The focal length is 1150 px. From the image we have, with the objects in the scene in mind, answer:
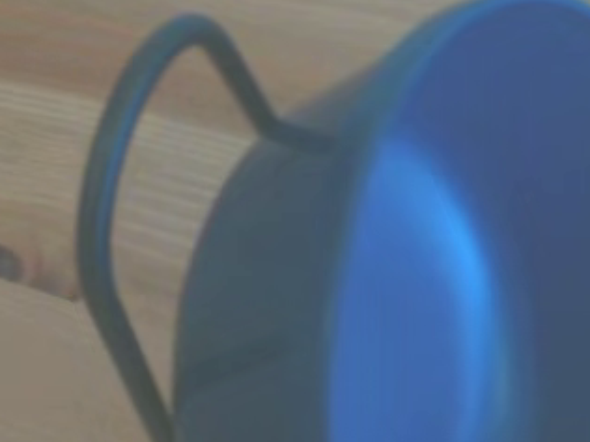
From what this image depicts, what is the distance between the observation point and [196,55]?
1.029ft

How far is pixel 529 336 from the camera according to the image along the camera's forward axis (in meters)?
0.25

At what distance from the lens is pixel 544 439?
24.8cm

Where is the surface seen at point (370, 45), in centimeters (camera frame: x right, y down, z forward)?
(2.0, -4.7, 30.7)

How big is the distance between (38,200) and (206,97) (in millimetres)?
53

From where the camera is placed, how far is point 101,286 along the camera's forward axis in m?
0.29

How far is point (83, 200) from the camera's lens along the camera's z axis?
0.968ft

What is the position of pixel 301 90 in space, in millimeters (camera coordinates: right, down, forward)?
(2, -35, 303)

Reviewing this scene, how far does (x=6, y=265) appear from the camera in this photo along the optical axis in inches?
11.54

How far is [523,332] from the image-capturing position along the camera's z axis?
250 mm

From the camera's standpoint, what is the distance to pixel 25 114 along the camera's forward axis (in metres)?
0.31

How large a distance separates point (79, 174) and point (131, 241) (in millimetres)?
26

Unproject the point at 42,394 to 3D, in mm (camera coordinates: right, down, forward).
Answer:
(-61, 42, 276)

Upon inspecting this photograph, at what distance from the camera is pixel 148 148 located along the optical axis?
0.30 m

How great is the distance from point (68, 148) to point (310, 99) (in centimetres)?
7.4
